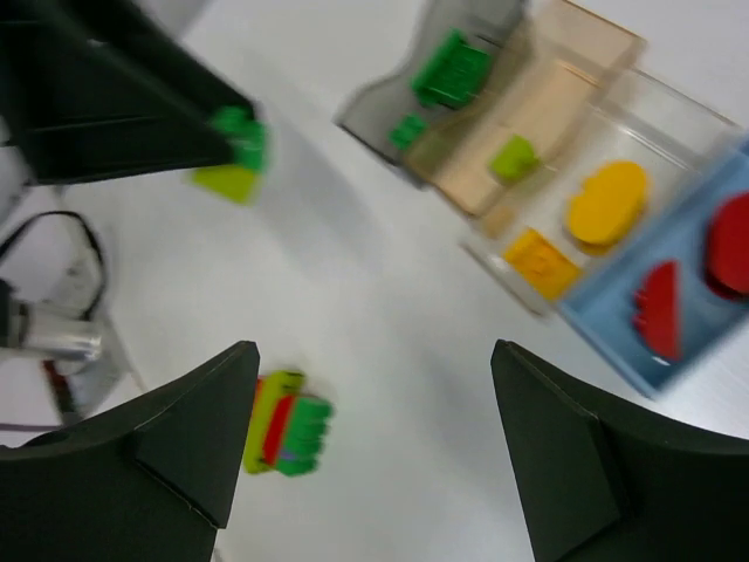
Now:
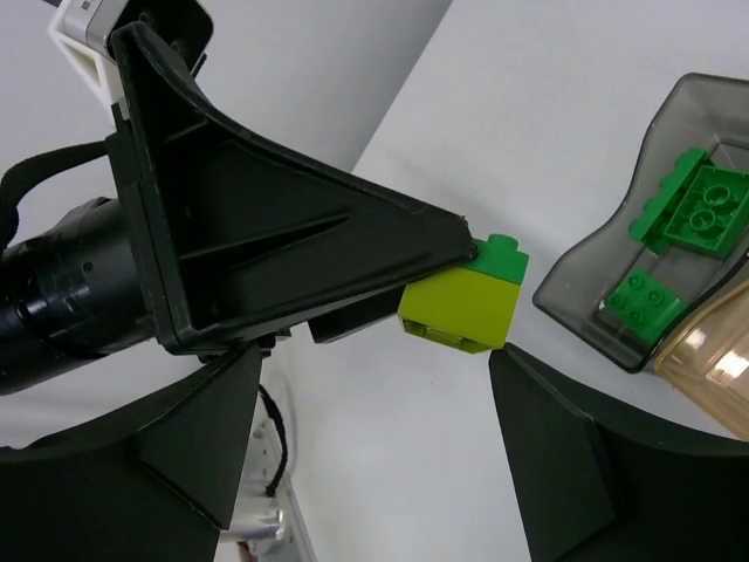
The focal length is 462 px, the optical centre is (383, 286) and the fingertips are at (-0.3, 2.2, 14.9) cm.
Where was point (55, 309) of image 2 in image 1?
out of view
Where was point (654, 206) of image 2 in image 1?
[427, 69]
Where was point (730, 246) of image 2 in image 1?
[466, 100]
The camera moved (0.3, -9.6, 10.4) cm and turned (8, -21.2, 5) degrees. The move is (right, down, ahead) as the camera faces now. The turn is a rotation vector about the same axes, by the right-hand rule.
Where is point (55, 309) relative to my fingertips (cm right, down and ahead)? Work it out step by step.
Same point in image 1: out of view, so can't triangulate
Depth by eye ≈ 16.4 cm
Right of the camera ≈ -11.8 cm
Down from the camera ≈ 0.8 cm
From the fingertips = (right, down, depth) - fingertips = (-11.8, 0.8, 16.4) - (-0.3, 2.2, 14.9) = (-11.5, -1.4, 1.5) cm
Between the fingers? no
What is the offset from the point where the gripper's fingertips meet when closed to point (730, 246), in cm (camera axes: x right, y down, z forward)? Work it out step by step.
Same point in image 1: (466, 100)
Lens distortion: small
Corrected for the turn = (466, 100) rotated by (-8, 21.2, -5) degrees = (638, 137)
Disparity in y = 137 - 246 = -109 px
Pixels from centre = 137 - 286 = -149 px
Depth = (focal length * move down - pixels from centre * move ahead) / disparity = (462 * (-9.6) - (-149) * 10.4) / (-109) = (-4435.2 - (-1549.6)) / (-109) = -2885.6 / (-109) = 26.5 cm
Right of the camera ≈ 20.3 cm
Down from the camera ≈ -2.3 cm
From the fingertips = (right, down, depth) - fingertips = (20.3, -2.3, 26.5) - (-0.3, 2.2, 14.9) = (20.6, -4.5, 11.6) cm
Between the fingers? no
